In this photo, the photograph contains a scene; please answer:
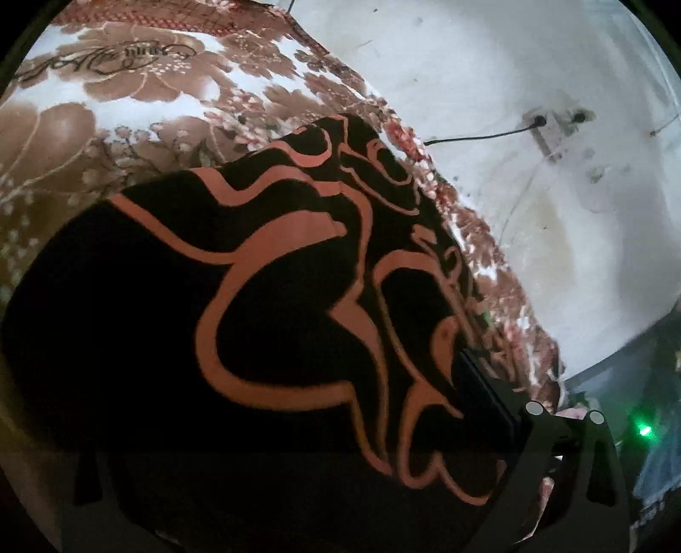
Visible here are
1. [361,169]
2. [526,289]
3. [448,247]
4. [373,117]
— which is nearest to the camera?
[361,169]

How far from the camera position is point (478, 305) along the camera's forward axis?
0.24 m

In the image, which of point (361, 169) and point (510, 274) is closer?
point (361, 169)

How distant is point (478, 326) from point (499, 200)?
657 millimetres

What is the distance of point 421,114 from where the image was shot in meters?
0.63

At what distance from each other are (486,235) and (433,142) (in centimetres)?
32.8

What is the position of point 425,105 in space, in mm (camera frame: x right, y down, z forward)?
(234, -508, 610)

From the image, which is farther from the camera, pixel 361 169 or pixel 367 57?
pixel 367 57

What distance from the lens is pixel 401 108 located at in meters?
0.63

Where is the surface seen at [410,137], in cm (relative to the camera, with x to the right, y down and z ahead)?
(18.1, -39.1, 62.4)

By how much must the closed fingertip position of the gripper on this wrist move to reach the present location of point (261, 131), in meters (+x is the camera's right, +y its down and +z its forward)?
(-0.075, -0.169, 0.070)

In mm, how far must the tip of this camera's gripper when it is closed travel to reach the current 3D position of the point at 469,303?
149

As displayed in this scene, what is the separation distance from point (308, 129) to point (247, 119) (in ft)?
0.28

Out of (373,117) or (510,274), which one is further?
(510,274)

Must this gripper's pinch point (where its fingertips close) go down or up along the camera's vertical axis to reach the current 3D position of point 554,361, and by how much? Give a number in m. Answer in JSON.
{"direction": "down", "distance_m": 0.331}

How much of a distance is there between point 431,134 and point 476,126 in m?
0.14

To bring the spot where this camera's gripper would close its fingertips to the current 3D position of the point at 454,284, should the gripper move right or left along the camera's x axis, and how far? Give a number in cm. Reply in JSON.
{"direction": "right", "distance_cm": 9.3}

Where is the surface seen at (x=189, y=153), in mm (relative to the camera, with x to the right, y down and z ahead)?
(-98, -80, 130)

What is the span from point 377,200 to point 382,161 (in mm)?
72

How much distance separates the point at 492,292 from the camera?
64.2cm

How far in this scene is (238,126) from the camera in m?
0.18

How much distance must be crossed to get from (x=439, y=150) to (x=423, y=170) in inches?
6.54

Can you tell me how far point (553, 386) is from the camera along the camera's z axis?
824 millimetres

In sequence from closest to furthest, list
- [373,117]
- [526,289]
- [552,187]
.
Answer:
[373,117] < [552,187] < [526,289]

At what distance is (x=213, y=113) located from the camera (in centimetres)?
16.1

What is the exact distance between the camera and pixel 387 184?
0.21m

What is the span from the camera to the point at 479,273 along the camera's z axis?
61.2 cm
